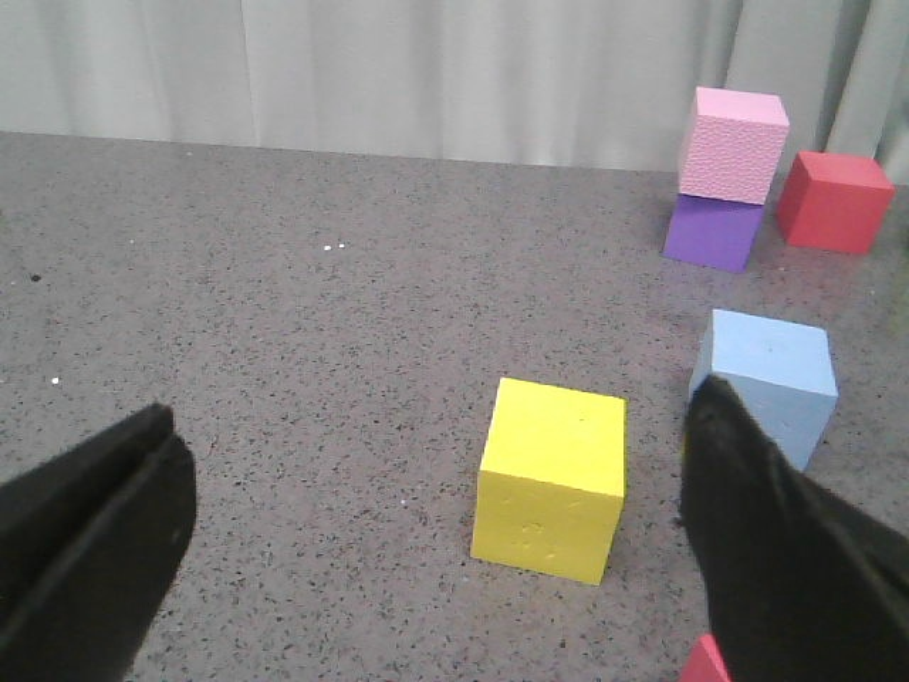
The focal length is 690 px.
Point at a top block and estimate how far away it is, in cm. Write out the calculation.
Position in the image: (736, 131)
Endpoints: (726, 200), (741, 93)
Size in pixels = sqrt((741 - 726)^2 + (200 - 93)^2) = 108 px
Real size ≈ 7.9 cm
Depth = focal length * real size / size in pixels = 690 * 7.9 / 108 = 50.5 cm
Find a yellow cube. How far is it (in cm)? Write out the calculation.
Position in the image: (550, 489)
Endpoints: (534, 570), (570, 389)
Size in pixels = sqrt((570 - 534)^2 + (570 - 389)^2) = 185 px
Real size ≈ 8.4 cm
Depth = focal length * real size / size in pixels = 690 * 8.4 / 185 = 31.3 cm
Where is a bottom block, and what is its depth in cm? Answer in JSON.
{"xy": [712, 230], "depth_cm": 53.1}
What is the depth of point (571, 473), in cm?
29.1
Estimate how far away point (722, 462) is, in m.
0.091
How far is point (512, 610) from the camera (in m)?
0.307
